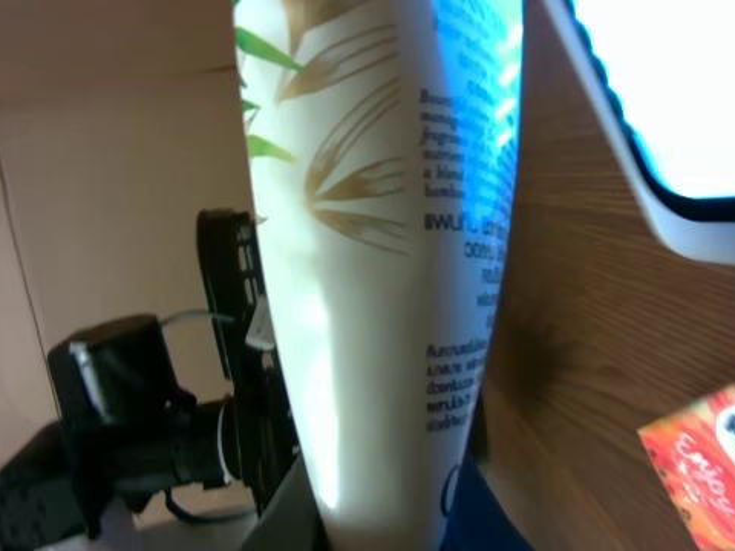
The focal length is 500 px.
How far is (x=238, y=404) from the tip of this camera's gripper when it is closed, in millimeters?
254

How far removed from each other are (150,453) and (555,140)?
33.2 centimetres

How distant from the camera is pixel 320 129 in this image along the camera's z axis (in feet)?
0.201

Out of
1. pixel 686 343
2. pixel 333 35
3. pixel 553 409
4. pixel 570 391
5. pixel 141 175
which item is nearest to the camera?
pixel 333 35

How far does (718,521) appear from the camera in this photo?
17.6 centimetres

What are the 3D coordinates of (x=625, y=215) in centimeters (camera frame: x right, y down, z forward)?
(12.8, -3.0, 24.0)

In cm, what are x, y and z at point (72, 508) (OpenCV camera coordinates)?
(-19.2, 15.3, 32.9)

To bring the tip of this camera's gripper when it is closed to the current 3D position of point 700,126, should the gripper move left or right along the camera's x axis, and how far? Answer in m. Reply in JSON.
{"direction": "right", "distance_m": 0.067}

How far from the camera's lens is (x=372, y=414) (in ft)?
0.202

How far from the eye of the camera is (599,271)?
0.891ft

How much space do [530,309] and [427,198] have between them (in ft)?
1.093

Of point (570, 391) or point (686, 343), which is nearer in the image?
point (686, 343)

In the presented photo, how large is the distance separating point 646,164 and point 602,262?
0.526 feet

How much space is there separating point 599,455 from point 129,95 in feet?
2.423

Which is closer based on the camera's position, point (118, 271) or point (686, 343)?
point (686, 343)

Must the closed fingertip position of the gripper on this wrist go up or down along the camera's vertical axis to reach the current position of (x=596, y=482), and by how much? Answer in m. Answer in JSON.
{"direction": "down", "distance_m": 0.100}

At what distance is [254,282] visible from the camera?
53.6 centimetres

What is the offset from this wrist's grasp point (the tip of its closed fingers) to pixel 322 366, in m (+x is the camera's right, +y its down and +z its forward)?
(-0.009, -0.023, -0.031)

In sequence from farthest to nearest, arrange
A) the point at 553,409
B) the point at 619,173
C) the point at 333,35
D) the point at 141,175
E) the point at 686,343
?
the point at 141,175
the point at 553,409
the point at 619,173
the point at 686,343
the point at 333,35

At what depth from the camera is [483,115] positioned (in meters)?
0.065

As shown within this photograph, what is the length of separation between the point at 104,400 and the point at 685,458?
0.328m

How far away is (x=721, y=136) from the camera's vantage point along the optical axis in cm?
9.8

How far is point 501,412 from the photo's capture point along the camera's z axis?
48.4cm

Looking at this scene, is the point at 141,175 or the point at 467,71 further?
the point at 141,175

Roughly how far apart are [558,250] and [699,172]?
215 millimetres

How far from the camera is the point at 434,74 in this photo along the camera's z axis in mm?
61

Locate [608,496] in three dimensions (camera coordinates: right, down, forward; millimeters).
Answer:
(150, 138, 303)
